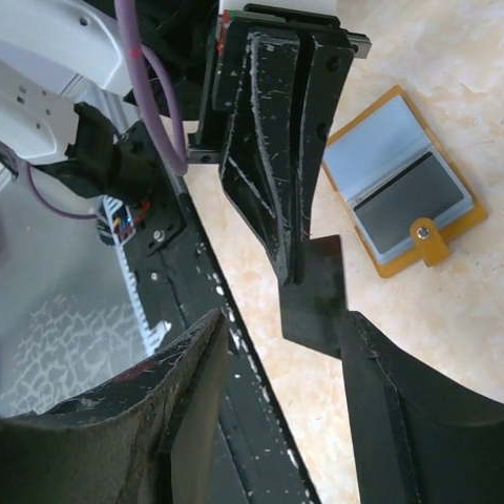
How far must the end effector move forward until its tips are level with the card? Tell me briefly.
4.8 cm along the approach axis.
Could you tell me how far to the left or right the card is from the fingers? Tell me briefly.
About 1.2 cm right, I think.
